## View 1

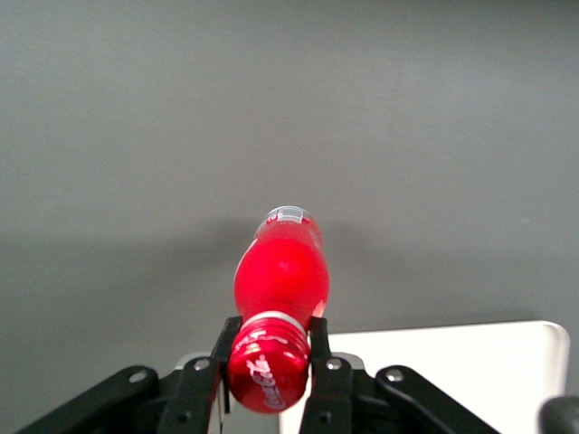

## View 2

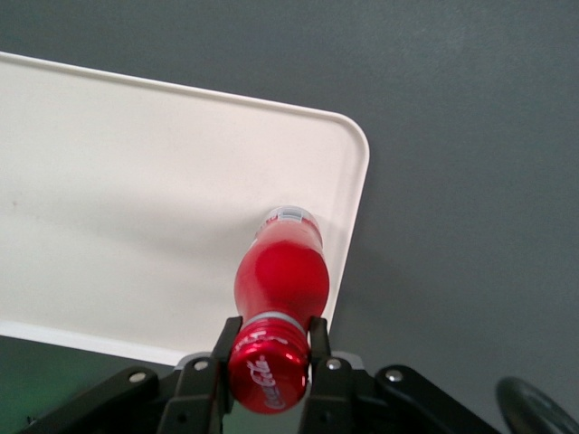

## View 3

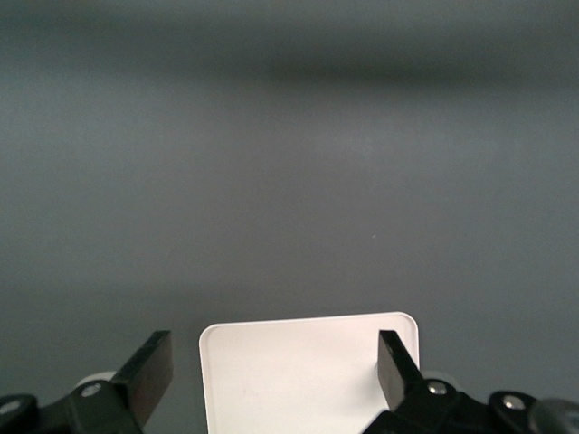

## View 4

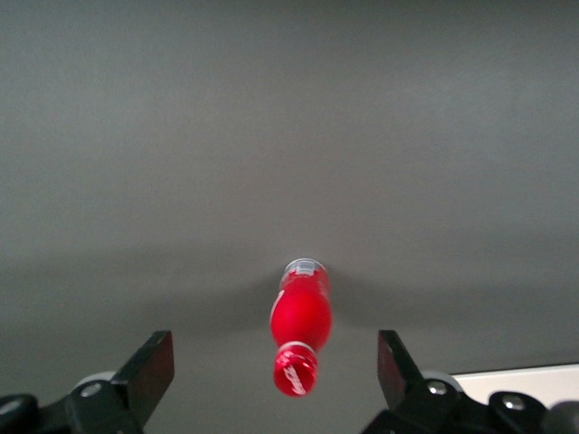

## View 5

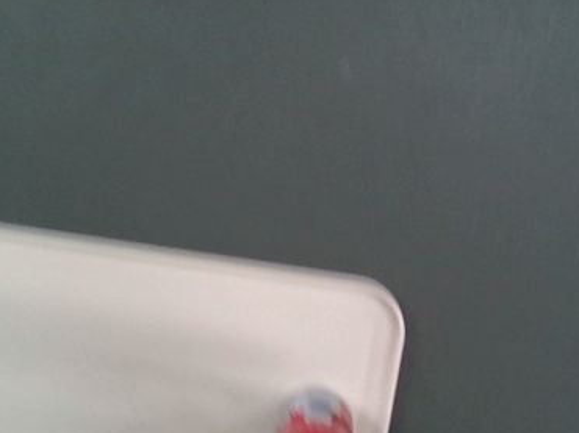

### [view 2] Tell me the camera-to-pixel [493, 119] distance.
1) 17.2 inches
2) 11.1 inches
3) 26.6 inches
2)

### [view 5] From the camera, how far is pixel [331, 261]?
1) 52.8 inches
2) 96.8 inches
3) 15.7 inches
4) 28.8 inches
3)

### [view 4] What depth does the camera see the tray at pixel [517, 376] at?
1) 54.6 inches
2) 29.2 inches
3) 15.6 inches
3)

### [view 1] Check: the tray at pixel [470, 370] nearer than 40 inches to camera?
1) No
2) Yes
2)

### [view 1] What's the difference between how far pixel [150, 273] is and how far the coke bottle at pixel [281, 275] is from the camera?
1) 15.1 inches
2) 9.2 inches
2)

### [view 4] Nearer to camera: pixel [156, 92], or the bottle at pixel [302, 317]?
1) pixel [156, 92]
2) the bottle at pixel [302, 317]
2)

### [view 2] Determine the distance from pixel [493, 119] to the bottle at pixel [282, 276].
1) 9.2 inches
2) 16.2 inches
1)

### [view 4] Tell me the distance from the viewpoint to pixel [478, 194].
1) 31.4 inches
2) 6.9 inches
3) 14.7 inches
3)

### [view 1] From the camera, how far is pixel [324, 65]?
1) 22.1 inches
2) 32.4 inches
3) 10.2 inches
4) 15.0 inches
4)

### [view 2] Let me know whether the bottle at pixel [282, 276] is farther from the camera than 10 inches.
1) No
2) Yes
1)

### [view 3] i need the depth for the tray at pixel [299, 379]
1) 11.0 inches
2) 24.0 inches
2)

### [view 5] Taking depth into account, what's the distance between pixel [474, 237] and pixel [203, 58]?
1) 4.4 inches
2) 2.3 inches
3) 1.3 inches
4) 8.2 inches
4)

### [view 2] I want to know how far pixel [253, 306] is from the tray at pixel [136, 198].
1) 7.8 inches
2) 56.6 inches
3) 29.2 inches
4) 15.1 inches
1)

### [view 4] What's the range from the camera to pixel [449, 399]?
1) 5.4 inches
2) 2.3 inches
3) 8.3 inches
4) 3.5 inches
4)

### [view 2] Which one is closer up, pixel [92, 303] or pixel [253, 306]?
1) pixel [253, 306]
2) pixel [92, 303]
1)

